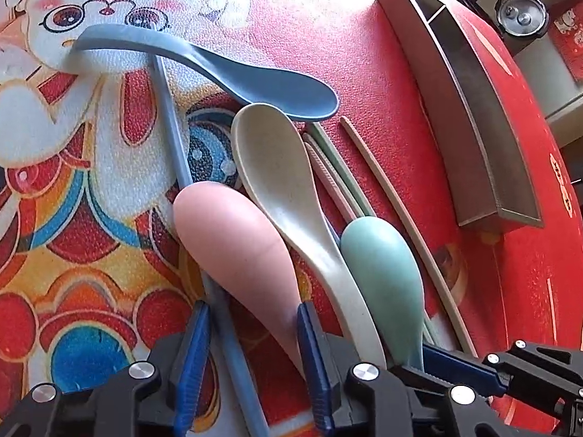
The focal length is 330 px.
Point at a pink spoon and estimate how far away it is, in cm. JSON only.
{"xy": [228, 236], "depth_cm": 11.9}
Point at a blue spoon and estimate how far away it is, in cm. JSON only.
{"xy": [303, 98], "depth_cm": 16.6}
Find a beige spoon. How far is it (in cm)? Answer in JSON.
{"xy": [270, 156], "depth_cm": 14.8}
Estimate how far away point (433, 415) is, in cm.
6.4
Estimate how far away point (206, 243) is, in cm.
12.0
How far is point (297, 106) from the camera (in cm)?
16.3
